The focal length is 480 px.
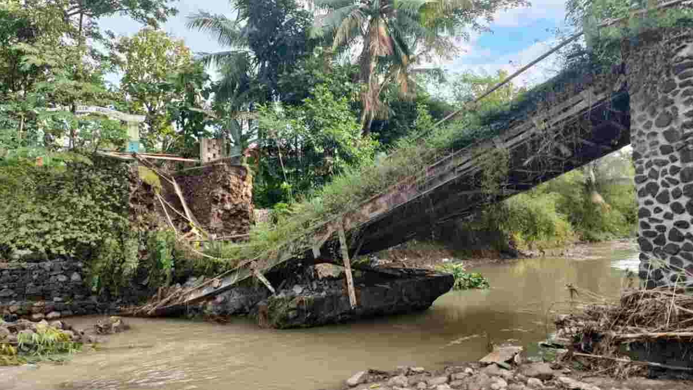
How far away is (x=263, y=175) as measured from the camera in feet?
61.2

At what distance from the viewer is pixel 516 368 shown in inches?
230

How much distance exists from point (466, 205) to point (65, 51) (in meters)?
11.4

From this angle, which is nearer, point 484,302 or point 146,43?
point 484,302

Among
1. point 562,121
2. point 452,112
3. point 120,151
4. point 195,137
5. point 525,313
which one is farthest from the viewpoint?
point 195,137

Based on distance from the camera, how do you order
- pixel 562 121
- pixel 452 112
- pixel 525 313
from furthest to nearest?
pixel 525 313, pixel 452 112, pixel 562 121

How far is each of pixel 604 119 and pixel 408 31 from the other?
14814 millimetres

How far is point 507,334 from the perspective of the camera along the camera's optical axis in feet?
28.0

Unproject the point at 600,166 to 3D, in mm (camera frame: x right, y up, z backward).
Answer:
(17199, 1961, -32719)

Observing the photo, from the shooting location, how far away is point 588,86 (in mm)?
6789

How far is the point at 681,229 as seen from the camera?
19.2 ft

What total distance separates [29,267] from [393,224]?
8091mm

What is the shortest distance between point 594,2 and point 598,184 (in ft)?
96.9

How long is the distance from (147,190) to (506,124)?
8826 millimetres

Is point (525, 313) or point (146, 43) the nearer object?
point (525, 313)

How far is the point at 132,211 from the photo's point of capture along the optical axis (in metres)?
11.7

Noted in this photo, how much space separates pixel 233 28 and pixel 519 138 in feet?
55.9

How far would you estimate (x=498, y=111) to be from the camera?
762 centimetres

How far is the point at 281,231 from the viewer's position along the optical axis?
31.8ft

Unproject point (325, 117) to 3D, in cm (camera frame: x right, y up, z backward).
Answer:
(-74, 269, -1684)

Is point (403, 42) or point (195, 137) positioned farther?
point (403, 42)

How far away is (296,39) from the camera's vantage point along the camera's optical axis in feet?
65.9

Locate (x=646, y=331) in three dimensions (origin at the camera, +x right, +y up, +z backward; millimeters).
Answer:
(3351, -1519, -5391)
